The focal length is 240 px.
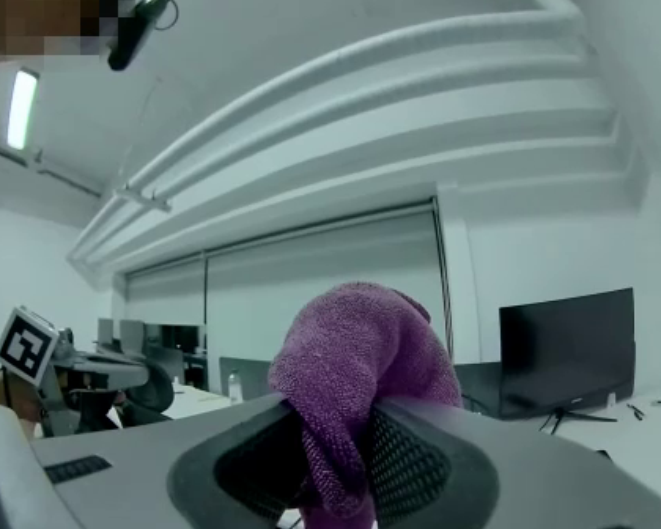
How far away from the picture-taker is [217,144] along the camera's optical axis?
1640mm

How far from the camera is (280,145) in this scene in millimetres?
1285

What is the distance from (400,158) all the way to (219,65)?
1.74 metres

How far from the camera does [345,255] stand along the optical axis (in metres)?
1.35

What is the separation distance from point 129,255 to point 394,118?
281.3 cm

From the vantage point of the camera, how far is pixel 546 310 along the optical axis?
0.57 metres

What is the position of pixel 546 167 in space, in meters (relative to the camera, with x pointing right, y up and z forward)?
(0.969, 0.444, 0.803)

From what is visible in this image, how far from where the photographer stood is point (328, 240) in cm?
140.9

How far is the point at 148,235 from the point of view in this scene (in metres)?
1.87

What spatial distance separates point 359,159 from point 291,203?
0.44m

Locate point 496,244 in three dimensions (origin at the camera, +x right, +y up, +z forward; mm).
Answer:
(690, 85, 868)

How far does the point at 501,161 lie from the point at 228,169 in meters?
1.55

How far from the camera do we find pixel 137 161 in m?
2.29

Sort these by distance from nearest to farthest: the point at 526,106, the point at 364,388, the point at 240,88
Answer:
the point at 364,388 < the point at 526,106 < the point at 240,88

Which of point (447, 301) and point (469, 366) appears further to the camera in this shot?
point (447, 301)

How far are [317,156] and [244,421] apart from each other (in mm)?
1248

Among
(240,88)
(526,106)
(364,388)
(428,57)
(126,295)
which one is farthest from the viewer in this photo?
(126,295)

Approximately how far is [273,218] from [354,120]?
69.3 centimetres

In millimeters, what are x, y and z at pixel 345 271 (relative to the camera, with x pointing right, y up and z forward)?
(84, -40, 1330)

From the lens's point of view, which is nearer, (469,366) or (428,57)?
(469,366)

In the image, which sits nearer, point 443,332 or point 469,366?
point 469,366

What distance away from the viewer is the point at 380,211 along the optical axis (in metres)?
1.27

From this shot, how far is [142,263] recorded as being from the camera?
2145 mm
